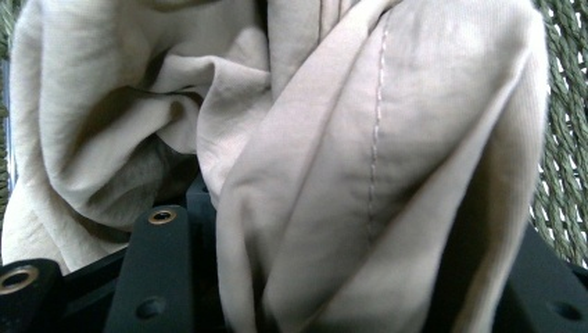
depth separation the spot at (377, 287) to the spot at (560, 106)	16.8 cm
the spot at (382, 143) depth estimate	6.1 cm
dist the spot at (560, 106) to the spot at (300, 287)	26.7 cm
